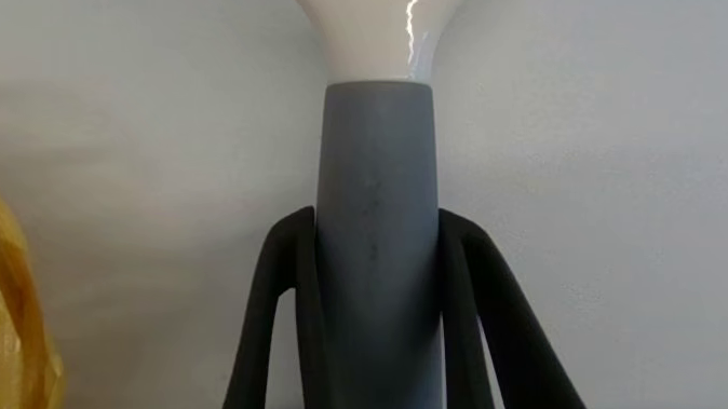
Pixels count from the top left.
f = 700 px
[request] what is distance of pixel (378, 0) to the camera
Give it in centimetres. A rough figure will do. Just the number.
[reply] 12
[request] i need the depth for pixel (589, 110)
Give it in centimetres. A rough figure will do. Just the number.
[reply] 15
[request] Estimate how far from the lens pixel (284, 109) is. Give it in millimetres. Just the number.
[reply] 146
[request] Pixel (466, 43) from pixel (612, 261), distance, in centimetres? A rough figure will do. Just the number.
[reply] 5
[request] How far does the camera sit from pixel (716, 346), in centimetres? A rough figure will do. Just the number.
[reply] 15
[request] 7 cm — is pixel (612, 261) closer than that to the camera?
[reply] nope
